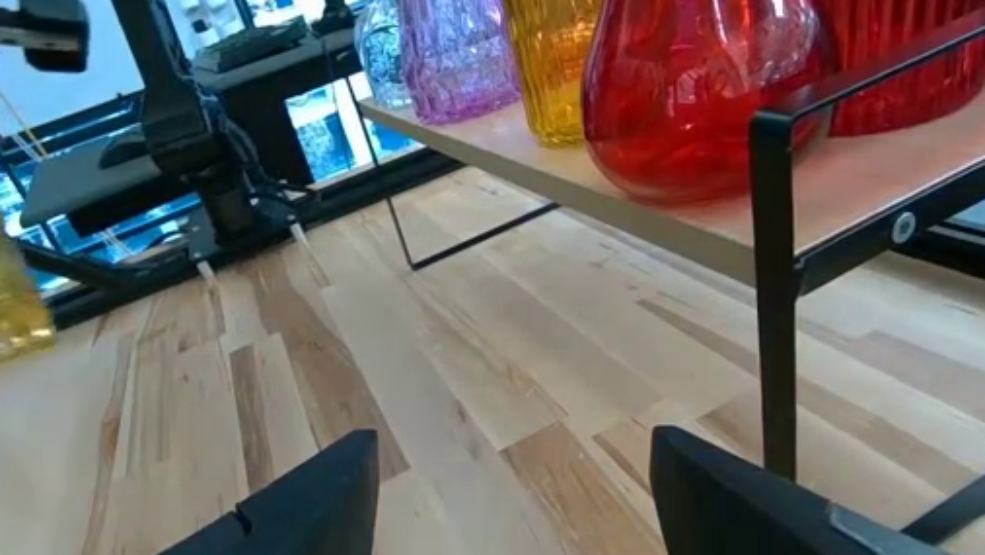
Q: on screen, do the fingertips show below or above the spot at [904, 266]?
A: below
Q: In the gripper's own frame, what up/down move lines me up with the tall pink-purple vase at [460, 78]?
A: up 7.1 cm
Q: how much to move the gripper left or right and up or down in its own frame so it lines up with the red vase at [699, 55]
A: right 5.1 cm, up 6.9 cm
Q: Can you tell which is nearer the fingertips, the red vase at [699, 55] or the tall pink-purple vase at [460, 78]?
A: red vase
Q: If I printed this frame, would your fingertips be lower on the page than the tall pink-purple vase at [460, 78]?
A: yes
